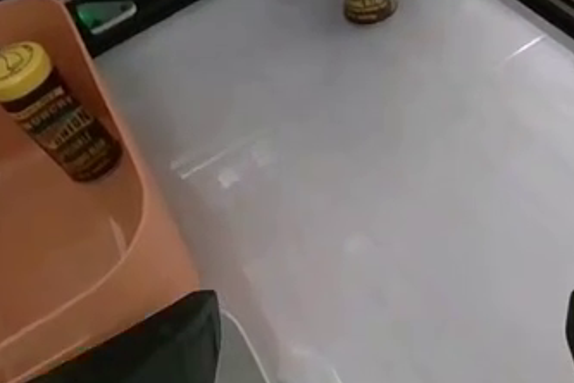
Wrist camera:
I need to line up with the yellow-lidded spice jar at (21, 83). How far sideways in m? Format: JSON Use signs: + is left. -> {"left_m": 0.229}
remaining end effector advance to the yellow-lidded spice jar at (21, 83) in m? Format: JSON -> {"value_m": 0.288}
